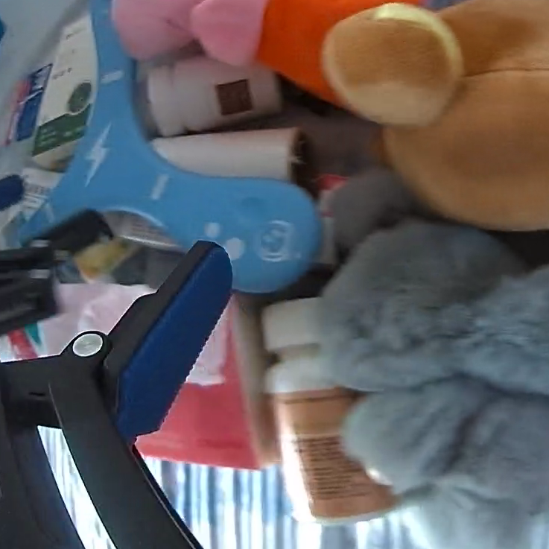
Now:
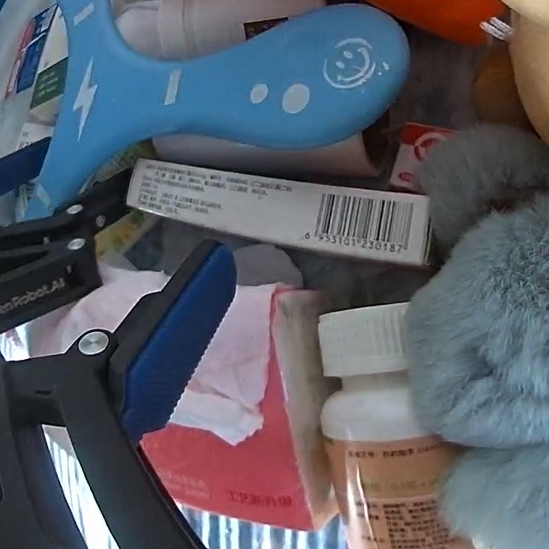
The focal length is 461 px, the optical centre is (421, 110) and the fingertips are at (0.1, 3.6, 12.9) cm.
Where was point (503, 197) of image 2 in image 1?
[389, 219]
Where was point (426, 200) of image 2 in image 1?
[333, 221]
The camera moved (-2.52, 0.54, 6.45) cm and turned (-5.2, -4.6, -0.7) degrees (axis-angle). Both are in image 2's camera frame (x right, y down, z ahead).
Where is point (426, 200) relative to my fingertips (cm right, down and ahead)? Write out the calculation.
Same point in image 1: (333, 221)
Lens distortion: too large to triangulate
Estimated depth ≈ 13.6 cm
Right of the camera = (x - centre x) * depth / focal length = (426 - 421) * 13.6 / 461 = 0.1 cm
Down from the camera = (y - centre y) * depth / focal length = (200 - 110) * 13.6 / 461 = 2.7 cm
From the fingertips = (right, down, depth) - fingertips = (0.1, 2.7, 13.6) - (0.1, 3.6, 12.9) = (0.0, -0.9, 0.7) cm
Would the fingertips close on that exact spot? maybe
